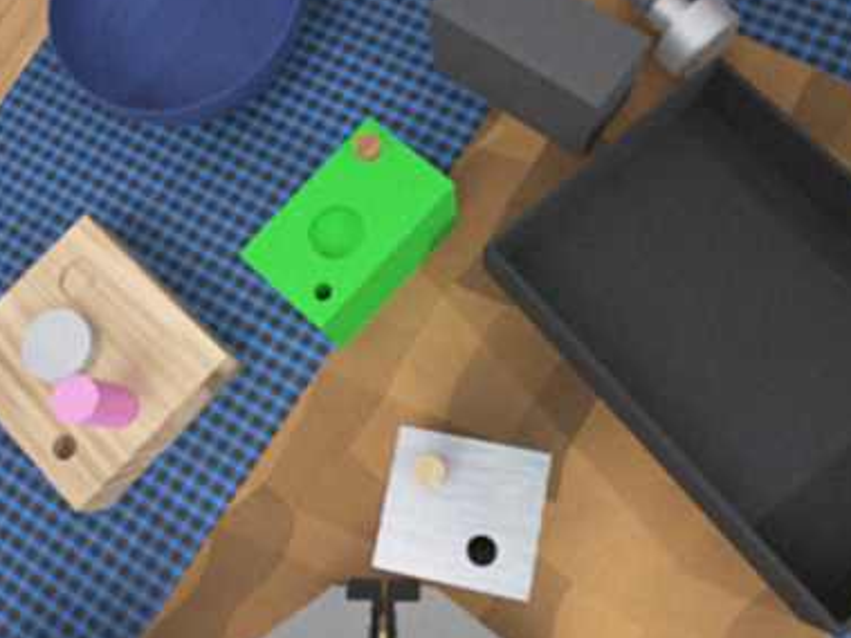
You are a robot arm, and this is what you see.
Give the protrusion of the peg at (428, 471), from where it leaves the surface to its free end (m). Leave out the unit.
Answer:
0.023
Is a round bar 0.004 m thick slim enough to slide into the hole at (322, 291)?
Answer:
Yes.
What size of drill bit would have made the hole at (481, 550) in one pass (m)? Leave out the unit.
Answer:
0.013
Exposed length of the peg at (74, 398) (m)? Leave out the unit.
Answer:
0.038
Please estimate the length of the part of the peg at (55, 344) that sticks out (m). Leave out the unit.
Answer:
0.011
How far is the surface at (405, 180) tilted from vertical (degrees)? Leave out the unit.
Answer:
90
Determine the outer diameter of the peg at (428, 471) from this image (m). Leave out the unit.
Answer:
0.012
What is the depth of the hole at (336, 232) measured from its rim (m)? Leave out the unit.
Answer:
0.007
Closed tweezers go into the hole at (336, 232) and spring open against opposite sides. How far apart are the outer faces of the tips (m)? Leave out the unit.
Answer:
0.028
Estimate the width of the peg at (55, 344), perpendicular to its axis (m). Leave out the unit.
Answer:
0.038
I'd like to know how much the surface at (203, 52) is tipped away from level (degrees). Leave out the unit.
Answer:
0
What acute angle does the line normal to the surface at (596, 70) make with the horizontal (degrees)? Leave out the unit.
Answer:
90
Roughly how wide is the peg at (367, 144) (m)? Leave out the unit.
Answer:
0.013
